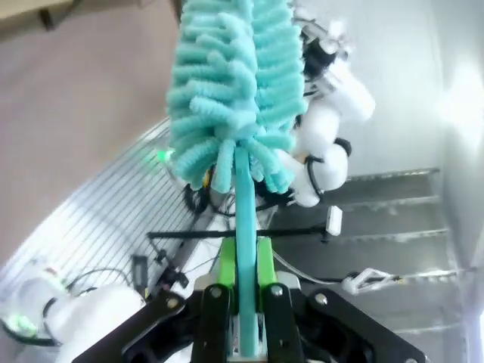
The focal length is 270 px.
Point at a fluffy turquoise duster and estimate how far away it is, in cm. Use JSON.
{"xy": [236, 92], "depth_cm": 11.6}
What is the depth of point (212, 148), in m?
0.122
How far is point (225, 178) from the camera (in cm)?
12.2
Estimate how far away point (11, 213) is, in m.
0.440
